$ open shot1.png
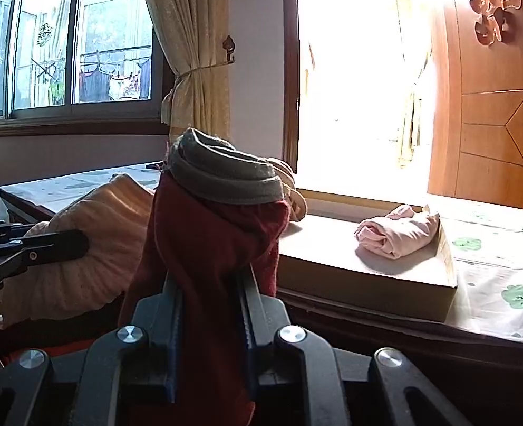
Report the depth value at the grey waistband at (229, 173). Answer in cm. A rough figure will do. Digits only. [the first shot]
12

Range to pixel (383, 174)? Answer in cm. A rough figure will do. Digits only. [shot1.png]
288

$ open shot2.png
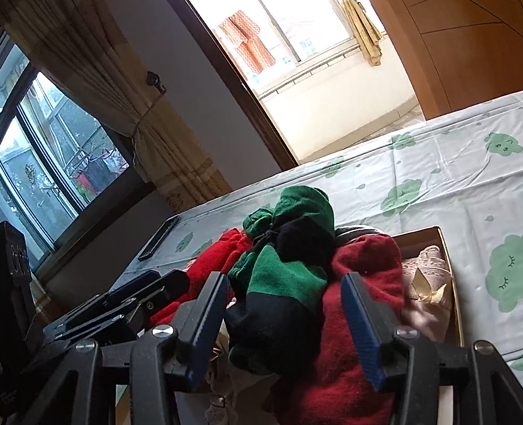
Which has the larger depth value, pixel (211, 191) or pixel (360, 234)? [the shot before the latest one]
pixel (360, 234)

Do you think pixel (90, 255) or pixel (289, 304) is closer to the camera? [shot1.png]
pixel (90, 255)

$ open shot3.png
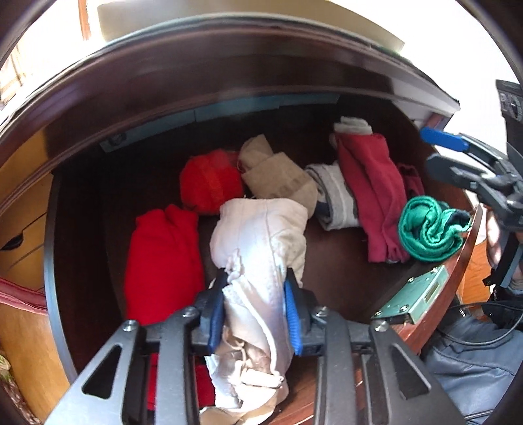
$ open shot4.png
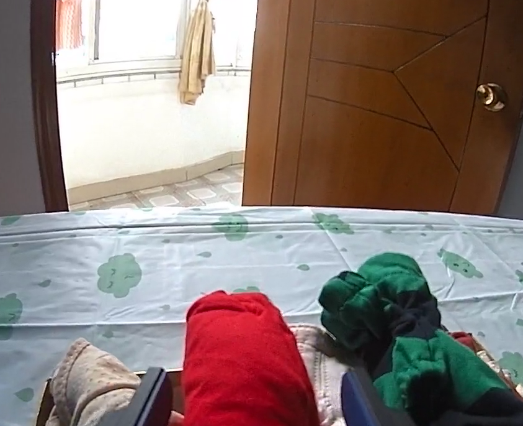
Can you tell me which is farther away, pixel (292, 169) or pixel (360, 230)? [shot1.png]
pixel (292, 169)

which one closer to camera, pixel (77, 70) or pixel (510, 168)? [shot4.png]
pixel (510, 168)

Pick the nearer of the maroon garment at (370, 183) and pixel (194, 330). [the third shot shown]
pixel (194, 330)

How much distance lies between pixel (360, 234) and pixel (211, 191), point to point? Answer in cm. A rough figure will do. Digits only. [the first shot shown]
25

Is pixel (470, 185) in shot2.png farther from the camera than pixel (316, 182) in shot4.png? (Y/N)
N

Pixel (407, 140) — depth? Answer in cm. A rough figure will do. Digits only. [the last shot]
108

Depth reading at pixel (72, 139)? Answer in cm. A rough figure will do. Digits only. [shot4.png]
251

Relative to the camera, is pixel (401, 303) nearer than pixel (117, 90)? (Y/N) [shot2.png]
Y

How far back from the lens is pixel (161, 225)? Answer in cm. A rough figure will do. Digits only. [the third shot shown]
14

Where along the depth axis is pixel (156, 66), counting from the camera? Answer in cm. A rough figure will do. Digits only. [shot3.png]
8

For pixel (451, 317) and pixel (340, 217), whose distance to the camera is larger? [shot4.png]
pixel (340, 217)

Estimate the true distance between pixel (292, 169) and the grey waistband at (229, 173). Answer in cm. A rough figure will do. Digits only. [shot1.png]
128

